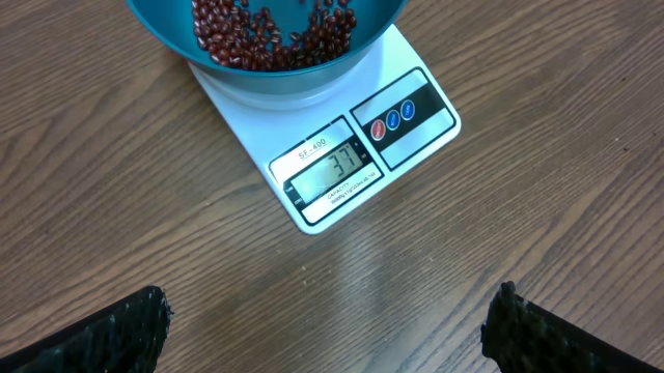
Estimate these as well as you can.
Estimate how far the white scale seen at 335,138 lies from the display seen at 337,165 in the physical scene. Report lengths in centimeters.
2.0 cm.
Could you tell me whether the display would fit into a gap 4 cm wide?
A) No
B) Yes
B
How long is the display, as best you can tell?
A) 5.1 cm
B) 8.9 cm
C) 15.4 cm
A
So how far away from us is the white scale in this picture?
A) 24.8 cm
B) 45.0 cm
A
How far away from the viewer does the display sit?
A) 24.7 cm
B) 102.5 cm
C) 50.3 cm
A
